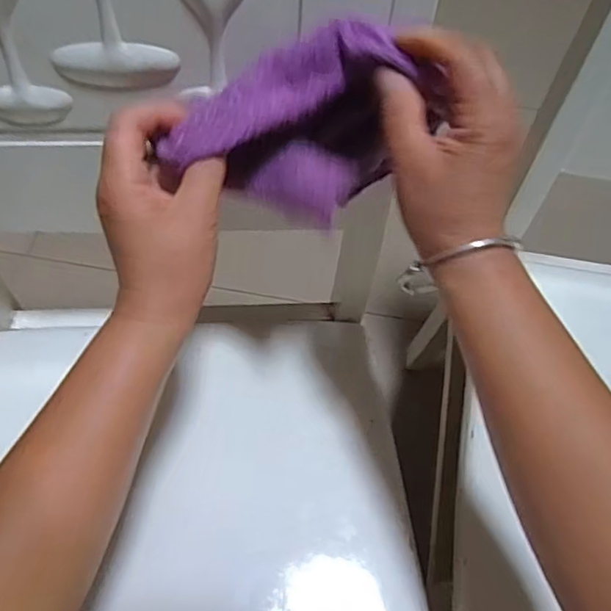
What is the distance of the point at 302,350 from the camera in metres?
0.564

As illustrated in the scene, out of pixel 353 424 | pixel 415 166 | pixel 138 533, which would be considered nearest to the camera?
pixel 415 166

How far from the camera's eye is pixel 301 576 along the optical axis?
47.6cm

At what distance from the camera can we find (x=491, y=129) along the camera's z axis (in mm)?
297

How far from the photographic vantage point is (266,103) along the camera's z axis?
1.074ft

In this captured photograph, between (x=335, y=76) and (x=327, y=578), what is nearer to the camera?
(x=335, y=76)

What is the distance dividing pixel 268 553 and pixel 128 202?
31.7 centimetres

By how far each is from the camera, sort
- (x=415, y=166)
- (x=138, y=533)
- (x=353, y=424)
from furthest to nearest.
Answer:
(x=353, y=424)
(x=138, y=533)
(x=415, y=166)

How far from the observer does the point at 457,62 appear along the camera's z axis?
0.292m

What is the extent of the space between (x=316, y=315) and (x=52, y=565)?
35.7cm

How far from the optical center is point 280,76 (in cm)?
32.9

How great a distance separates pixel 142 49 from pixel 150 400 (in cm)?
20.7

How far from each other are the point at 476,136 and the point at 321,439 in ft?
1.041

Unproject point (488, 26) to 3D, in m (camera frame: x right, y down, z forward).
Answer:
(0.367, -0.558, 1.172)

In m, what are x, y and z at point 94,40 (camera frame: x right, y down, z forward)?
(-0.124, -0.155, 0.342)

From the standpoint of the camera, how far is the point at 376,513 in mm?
498

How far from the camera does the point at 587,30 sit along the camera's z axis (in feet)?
1.495

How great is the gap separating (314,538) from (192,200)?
1.024 ft

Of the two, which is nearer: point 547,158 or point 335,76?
point 335,76

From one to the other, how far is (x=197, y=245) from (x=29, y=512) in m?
0.158

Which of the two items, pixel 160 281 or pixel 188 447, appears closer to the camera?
pixel 160 281

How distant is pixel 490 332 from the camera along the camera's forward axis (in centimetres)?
32.0

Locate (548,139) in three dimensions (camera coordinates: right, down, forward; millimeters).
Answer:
(212, -144, 511)
